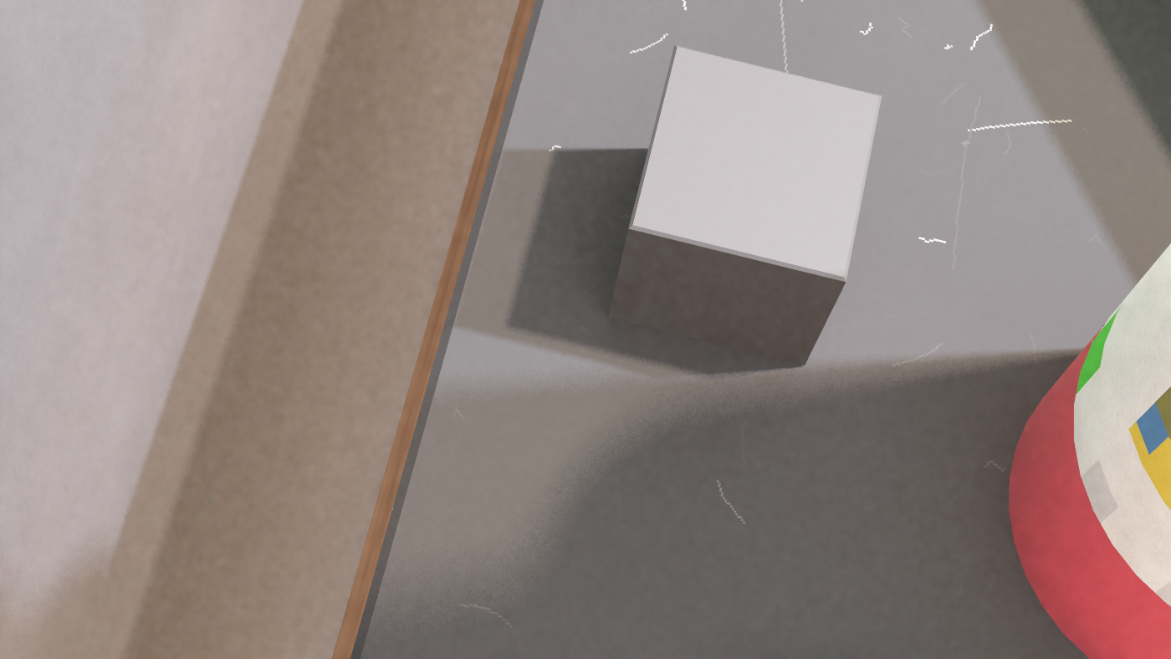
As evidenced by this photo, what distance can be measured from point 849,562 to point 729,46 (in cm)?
11.7

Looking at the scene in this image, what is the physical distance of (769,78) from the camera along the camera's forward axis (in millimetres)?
353

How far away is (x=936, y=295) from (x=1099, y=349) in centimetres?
6.2

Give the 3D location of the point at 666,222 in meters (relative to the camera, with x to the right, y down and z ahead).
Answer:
(0.015, -0.019, 0.338)

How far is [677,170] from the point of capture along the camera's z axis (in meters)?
0.34

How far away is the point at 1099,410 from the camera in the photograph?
31.6 centimetres

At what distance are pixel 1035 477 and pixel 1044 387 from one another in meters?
0.03

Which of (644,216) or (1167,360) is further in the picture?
(644,216)

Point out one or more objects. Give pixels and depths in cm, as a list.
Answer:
- block [746,206]: 34.1 cm

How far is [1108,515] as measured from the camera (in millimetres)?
319

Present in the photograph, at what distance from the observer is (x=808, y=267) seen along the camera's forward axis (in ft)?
1.11

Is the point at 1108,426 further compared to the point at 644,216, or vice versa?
the point at 644,216

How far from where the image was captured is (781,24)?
16.01 inches

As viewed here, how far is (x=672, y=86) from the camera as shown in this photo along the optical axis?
1.149ft

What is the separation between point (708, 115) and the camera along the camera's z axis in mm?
348

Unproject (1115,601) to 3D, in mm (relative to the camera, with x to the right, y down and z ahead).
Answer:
(95, 49, 332)

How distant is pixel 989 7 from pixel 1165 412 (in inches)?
5.87

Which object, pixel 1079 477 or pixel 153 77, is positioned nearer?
pixel 1079 477
